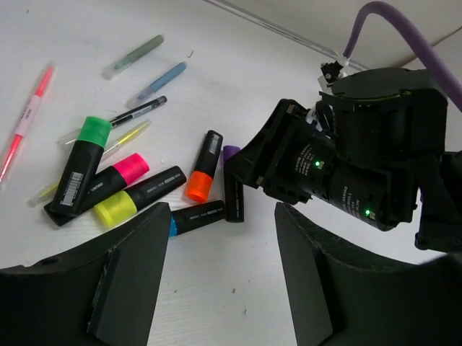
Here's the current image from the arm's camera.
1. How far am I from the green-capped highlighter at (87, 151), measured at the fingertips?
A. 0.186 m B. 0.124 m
A. 0.186 m
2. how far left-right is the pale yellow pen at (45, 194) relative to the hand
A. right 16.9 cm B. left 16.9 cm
B. left 16.9 cm
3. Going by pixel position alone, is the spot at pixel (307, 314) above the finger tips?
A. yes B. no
B. no
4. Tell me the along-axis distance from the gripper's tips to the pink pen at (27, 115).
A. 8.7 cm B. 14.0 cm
B. 14.0 cm
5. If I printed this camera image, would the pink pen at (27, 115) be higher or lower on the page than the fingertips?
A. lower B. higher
B. higher
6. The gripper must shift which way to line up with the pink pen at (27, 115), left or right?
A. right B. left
B. left
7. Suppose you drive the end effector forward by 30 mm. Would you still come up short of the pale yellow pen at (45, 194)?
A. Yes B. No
A. Yes
